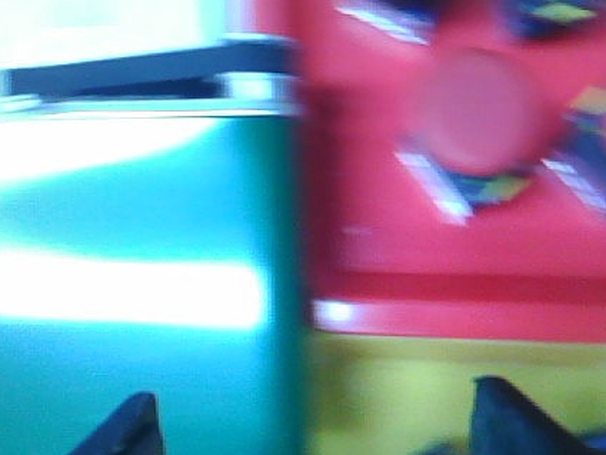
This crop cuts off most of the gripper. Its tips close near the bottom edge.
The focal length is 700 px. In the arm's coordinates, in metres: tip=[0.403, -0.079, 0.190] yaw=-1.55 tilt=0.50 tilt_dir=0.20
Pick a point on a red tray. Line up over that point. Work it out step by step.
Red tray: pixel (538, 271)
Spot straight below the gripper: (365, 383)
Gap right in the image ≈ 0.068 m
Gap up in the image ≈ 0.044 m
Image right, in the arm's axes = (cos(yaw), sin(yaw)) = (cos(-1.55), sin(-1.55)) = (0.021, -1.000)
Image up, in the arm's axes = (-sin(yaw), cos(yaw)) = (1.000, 0.021)
Move = gap right * image right + gap up * image up = 0.068 * (0.021, -1.000) + 0.044 * (1.000, 0.021) = (0.045, -0.067) m
Target = tip + move = (0.403, -0.079) + (0.045, -0.067) = (0.448, -0.146) m
Distance to move = sqrt(0.045^2 + (-0.067)^2) = 0.081 m
Already lined up (within 0.02 m)? 0.081 >= 0.02, so no
